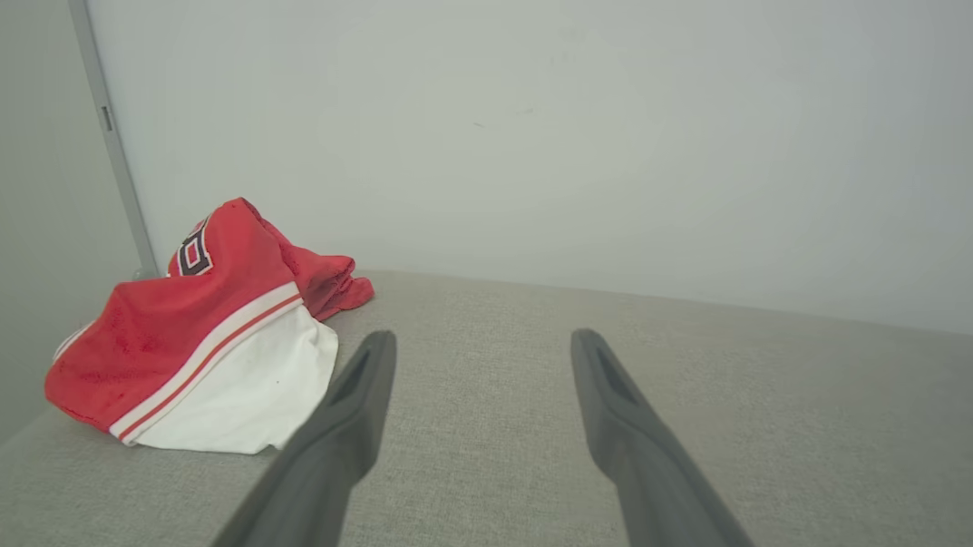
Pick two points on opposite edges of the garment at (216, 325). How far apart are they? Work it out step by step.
Actual span: about 17.8 cm
Edges: (150, 445), (272, 226)
Apparent span = sqrt((272 - 150)^2 + (445 - 226)^2) = 251 px
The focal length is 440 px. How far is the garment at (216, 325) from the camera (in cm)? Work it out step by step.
Depth = focal length * actual span / apparent span = 440 * 17.8 / 251 = 31.2 cm
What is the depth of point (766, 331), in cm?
43.6
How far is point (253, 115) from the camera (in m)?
0.680
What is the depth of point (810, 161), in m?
0.611
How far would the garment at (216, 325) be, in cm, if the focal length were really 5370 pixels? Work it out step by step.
Depth = focal length * actual span / apparent span = 5370 * 17.8 / 251 = 380.8 cm
